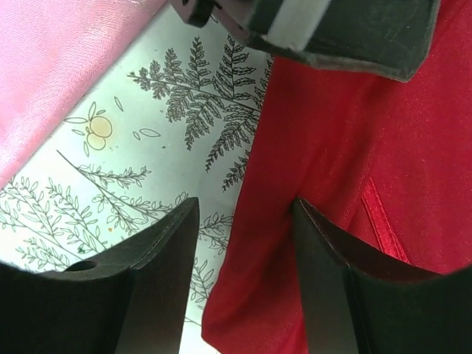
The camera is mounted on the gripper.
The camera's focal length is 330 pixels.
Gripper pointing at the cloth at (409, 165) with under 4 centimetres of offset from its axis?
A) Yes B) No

B

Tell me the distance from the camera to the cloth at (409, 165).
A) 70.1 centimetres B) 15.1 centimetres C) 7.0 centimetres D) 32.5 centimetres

B

